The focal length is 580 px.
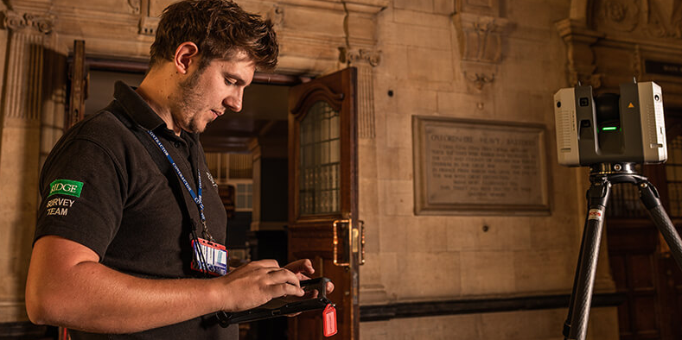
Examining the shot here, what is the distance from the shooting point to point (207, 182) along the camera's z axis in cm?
145

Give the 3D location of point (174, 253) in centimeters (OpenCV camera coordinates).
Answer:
(-34, 17, 117)

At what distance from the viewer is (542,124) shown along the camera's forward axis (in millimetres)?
5803

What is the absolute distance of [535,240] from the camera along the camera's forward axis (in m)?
5.66

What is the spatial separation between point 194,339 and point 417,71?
14.8 ft

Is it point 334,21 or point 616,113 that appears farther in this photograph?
point 334,21

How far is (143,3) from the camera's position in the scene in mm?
4568

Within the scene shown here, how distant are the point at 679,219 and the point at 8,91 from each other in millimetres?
6607

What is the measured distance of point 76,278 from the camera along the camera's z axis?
0.91 m

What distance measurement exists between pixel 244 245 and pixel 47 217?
1473 cm

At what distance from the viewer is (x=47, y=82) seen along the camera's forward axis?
14.1 ft

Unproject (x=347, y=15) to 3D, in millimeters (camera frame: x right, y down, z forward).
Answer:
(54, -1387, 5162)

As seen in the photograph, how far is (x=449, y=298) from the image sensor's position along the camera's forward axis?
5230 millimetres

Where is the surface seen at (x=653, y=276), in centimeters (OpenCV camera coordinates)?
(336, 115, 621)

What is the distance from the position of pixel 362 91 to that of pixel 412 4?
1.06 meters

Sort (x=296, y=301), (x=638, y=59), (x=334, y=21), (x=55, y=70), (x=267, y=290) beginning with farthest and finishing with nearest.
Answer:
1. (x=638, y=59)
2. (x=334, y=21)
3. (x=55, y=70)
4. (x=296, y=301)
5. (x=267, y=290)

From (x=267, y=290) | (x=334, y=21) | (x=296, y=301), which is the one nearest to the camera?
(x=267, y=290)

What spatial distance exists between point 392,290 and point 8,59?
3522 millimetres

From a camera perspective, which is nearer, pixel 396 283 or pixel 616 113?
pixel 616 113

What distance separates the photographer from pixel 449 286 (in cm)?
525

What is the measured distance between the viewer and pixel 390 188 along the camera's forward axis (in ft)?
16.8

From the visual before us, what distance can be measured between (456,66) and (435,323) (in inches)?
95.4

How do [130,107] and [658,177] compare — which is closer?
[130,107]
